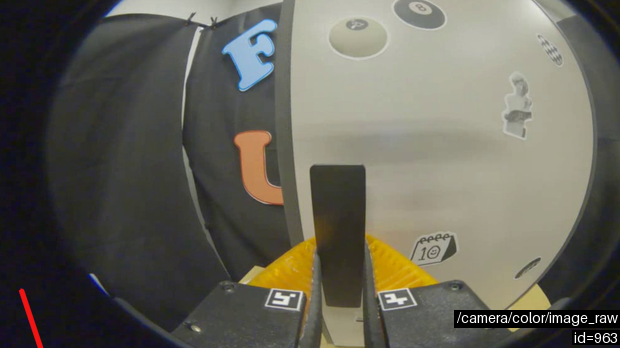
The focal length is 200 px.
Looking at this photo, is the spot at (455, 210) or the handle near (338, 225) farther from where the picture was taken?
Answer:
the spot at (455, 210)
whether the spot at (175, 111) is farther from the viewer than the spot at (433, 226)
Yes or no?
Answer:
yes
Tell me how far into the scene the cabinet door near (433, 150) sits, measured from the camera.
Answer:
13.8 cm
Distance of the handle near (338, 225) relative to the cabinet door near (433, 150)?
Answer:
10.2 cm
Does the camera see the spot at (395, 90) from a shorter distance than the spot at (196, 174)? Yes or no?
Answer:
yes
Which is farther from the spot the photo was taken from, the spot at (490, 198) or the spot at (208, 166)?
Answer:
the spot at (208, 166)
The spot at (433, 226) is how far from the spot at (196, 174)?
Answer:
103.8 cm
